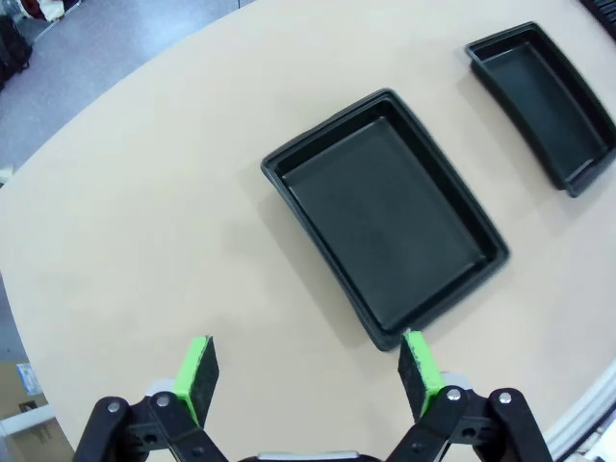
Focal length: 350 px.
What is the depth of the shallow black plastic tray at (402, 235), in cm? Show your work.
True span ≈ 18.6 cm
Edge pixels: (325, 122), (449, 307)
Apparent span = √((449 - 325)² + (307 - 122)²) = 223 px
Depth = focal length · true span / apparent span = 350 · 18.6 / 223 = 29.2 cm
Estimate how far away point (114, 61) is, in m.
1.301
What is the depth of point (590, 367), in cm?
26.4
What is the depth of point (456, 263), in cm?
28.9
